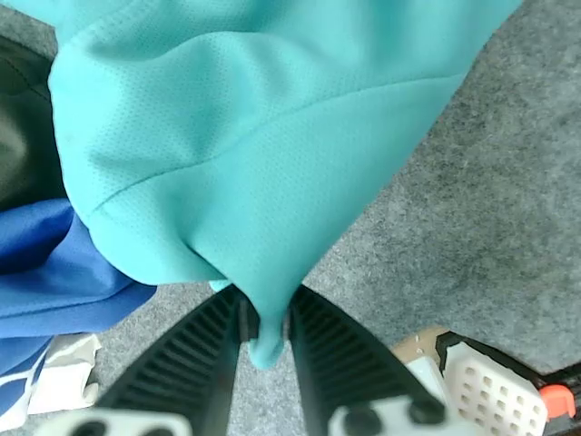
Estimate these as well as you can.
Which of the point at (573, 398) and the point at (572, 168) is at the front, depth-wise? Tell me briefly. Looks like the point at (572, 168).
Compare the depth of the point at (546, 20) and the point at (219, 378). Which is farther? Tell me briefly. The point at (546, 20), by depth.
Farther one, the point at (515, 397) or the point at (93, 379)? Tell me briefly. That would be the point at (93, 379).
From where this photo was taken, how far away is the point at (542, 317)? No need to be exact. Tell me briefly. About 221 mm from the camera.
